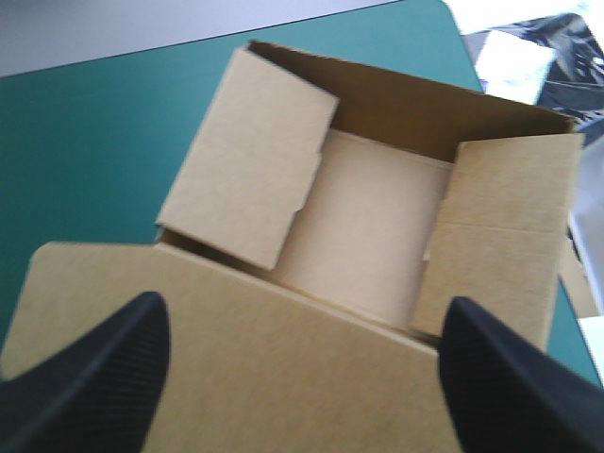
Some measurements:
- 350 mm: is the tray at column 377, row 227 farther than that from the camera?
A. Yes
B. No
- A.
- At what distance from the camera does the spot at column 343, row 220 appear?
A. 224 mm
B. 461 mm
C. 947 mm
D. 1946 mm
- B.
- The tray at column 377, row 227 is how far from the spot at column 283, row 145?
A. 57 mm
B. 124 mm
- B.
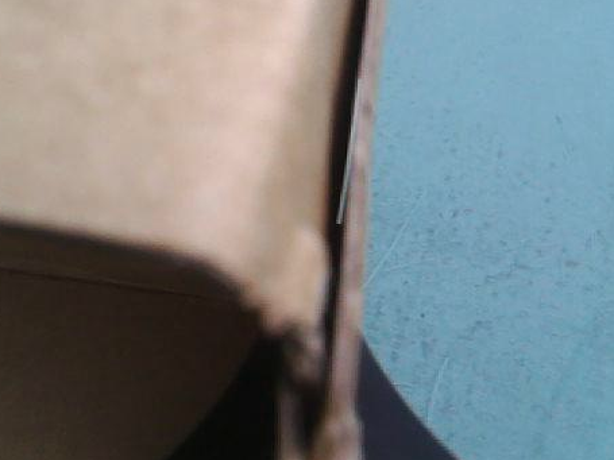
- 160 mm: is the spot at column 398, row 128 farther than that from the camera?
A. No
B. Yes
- B.
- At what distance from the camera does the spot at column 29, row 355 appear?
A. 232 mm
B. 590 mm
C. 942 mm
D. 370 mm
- A.
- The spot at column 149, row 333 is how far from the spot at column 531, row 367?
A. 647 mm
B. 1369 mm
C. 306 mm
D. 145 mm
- D.
